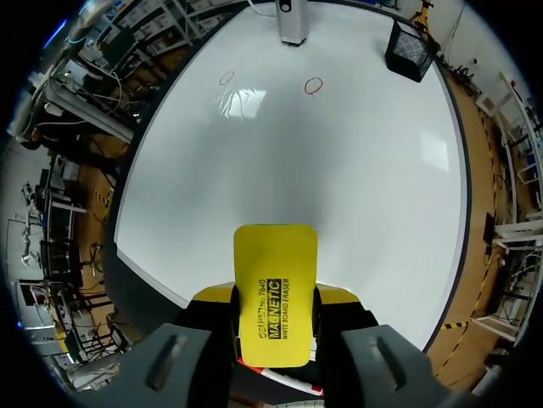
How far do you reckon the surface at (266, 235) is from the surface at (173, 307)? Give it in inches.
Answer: 9
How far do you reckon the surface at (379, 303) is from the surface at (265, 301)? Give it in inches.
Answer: 6
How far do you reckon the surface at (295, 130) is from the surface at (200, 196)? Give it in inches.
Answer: 6
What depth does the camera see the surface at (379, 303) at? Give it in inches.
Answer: 6
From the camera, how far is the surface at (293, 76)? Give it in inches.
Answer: 9
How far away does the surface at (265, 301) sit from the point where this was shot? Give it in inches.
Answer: 4
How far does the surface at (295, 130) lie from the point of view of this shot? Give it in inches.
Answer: 8
